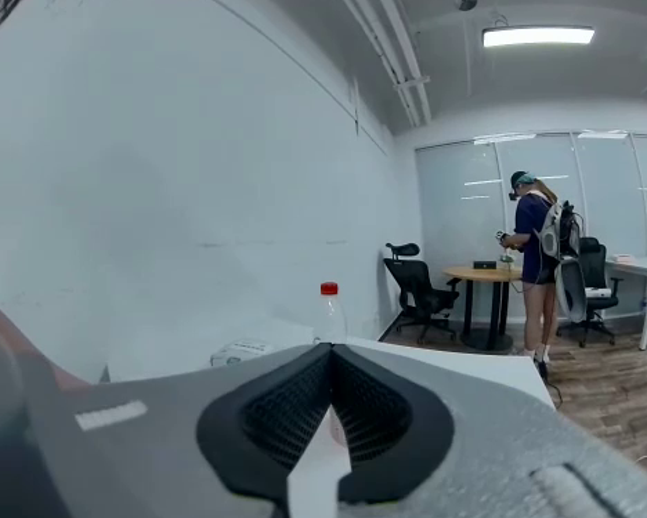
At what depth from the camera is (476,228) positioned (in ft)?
7.02

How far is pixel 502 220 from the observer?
1.95m

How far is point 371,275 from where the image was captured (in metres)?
1.79

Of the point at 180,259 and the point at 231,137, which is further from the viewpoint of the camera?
the point at 231,137

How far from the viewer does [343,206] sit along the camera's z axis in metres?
1.38

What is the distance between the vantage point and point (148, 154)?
0.46 m

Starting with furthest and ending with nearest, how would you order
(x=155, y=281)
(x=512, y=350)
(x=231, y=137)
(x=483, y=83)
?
(x=483, y=83) > (x=512, y=350) > (x=231, y=137) > (x=155, y=281)

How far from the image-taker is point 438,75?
6.602ft

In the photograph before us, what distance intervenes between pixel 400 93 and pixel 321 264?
204.4 centimetres

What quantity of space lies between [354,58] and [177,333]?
265.4cm

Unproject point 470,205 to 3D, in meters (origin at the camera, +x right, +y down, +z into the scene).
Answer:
(1.783, -0.635, 2.147)

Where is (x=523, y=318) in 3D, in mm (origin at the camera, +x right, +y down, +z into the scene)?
(2306, 740, 1819)

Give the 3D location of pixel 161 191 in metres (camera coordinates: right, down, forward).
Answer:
(-0.474, -0.188, 0.505)

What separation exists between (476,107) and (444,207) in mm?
1442

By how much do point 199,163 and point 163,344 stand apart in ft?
1.88

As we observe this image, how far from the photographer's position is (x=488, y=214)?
2.04 meters

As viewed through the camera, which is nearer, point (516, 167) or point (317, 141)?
point (317, 141)

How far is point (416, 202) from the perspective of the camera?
2.46 m

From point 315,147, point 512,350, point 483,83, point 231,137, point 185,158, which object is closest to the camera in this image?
point 185,158

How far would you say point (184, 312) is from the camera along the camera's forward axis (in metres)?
0.57

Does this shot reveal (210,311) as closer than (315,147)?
Yes

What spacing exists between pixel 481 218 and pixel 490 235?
0.22 m

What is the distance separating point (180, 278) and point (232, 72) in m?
0.82
